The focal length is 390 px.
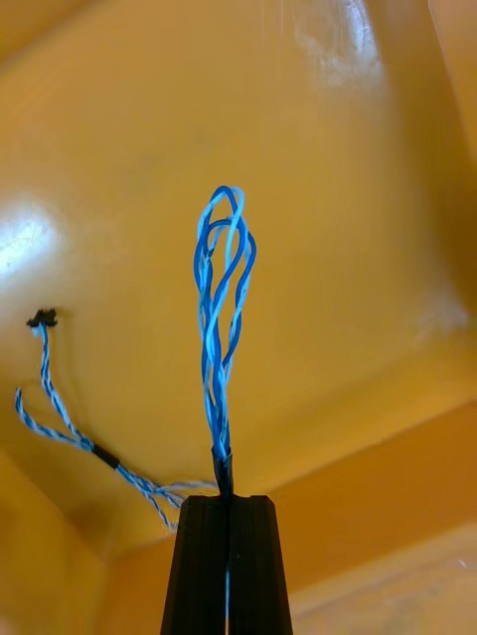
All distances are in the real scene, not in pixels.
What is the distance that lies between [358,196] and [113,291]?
13.1 centimetres

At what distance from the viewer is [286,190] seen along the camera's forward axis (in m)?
0.189

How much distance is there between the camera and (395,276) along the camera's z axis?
20.6 cm

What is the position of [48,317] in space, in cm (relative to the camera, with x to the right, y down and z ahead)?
(-9.3, 0.0, 20.0)

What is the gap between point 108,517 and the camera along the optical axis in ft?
0.835

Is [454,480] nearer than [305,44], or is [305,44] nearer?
[305,44]

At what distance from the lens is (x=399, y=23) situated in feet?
0.548

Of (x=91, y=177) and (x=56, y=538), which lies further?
(x=56, y=538)

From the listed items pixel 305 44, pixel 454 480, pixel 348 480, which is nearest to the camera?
pixel 305 44

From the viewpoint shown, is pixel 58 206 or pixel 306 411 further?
pixel 306 411

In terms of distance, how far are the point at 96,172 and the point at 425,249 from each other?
0.550 feet

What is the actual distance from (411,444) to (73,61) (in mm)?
263

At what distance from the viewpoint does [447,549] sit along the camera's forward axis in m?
0.185

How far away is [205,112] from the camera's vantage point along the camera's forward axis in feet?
0.576

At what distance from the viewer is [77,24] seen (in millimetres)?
162

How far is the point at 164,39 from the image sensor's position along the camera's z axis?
0.543ft

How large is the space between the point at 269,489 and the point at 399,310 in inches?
5.44

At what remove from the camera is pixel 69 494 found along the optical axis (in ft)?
0.809

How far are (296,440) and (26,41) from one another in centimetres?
24.1

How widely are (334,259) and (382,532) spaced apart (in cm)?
14.1

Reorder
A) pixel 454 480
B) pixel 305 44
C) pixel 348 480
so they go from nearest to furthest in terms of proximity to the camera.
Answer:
pixel 305 44 → pixel 454 480 → pixel 348 480

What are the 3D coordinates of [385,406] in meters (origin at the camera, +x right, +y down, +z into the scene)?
(0.092, 0.053, 0.233)

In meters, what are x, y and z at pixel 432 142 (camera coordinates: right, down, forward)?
(0.096, -0.083, 0.184)
